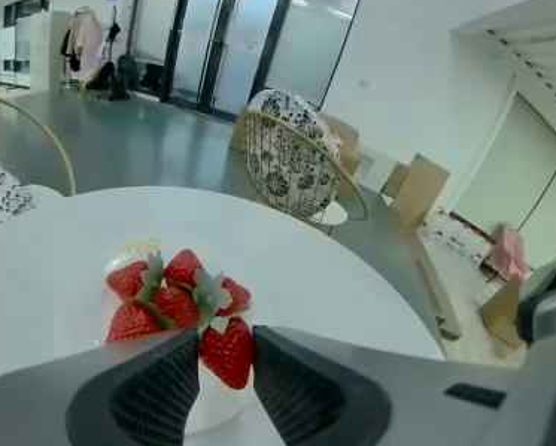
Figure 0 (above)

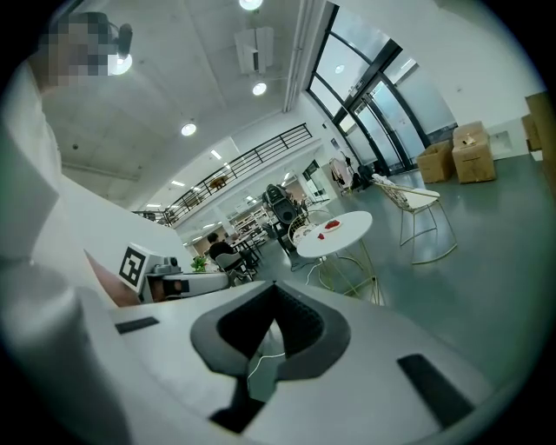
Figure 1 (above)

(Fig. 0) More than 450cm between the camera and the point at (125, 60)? Nope
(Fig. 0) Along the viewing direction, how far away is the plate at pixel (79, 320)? The camera is 10cm from the plate at pixel (79, 320).
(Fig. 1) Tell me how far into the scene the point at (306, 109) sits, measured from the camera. The depth is 448cm.
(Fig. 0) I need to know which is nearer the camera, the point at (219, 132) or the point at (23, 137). The point at (23, 137) is closest.
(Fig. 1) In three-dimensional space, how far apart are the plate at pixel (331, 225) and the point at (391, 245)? It comes to 104cm.
